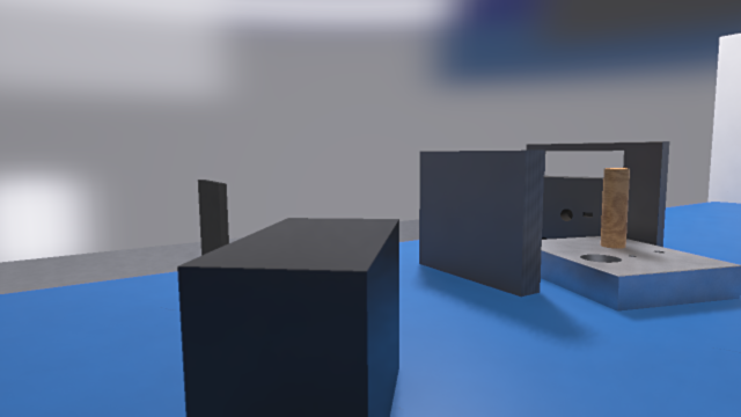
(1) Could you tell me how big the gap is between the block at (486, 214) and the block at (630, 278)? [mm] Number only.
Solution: 25
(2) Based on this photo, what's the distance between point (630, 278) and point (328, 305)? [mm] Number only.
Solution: 274
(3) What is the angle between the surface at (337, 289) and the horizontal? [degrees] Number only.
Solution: 90
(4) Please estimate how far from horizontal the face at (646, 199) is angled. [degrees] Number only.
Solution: 90
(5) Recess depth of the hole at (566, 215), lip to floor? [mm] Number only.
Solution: 19
